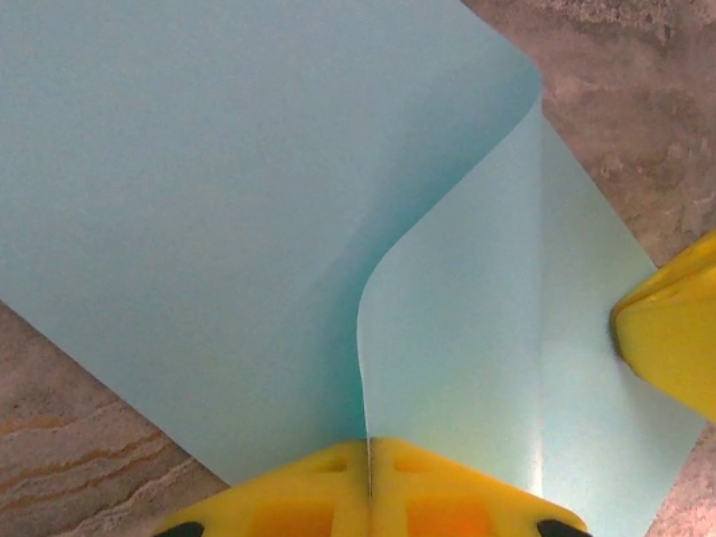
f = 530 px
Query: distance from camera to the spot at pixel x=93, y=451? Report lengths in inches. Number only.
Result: 3.2
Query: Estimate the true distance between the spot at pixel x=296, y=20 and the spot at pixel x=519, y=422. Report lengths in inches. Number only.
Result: 3.6
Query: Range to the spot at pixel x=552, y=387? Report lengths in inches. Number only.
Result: 4.6
